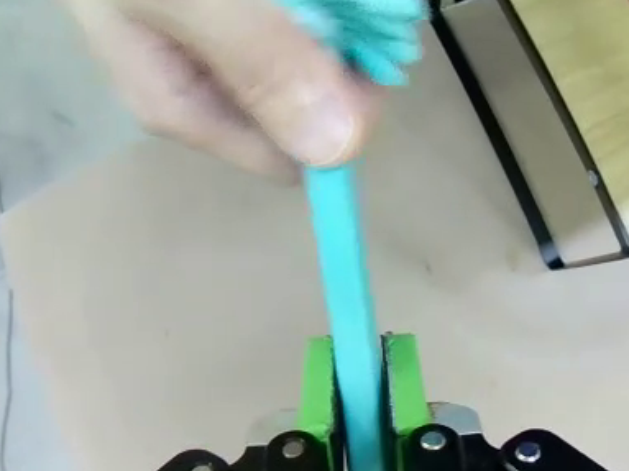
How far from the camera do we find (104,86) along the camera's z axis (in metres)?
1.500

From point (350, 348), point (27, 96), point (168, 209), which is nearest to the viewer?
point (350, 348)

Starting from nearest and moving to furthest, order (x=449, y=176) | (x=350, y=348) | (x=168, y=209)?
1. (x=350, y=348)
2. (x=449, y=176)
3. (x=168, y=209)

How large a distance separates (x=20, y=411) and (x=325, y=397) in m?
1.586

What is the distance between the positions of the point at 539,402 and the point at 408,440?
0.318 metres

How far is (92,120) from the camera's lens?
1.492 m

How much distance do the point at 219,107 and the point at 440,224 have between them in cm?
28.4

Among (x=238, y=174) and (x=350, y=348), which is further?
(x=238, y=174)

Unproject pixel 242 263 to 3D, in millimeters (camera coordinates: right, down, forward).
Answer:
(-52, 20, 427)

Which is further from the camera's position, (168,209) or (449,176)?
(168,209)

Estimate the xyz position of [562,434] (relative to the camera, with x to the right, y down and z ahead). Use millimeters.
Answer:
(172, 141, 379)

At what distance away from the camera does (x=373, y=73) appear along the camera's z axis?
14.5 cm

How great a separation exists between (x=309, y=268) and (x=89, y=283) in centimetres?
17.6

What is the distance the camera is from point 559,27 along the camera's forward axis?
0.245 meters

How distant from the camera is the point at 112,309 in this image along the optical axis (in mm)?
441

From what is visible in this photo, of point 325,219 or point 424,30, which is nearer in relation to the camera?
point 325,219

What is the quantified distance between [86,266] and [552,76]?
0.363 m

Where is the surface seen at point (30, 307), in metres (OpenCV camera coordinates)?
(-0.234, 0.062, 0.453)

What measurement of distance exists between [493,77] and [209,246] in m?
0.241

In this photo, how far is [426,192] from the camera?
0.410m

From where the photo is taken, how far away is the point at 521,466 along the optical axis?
0.316 ft

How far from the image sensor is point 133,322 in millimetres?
437

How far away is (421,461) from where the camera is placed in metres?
0.098
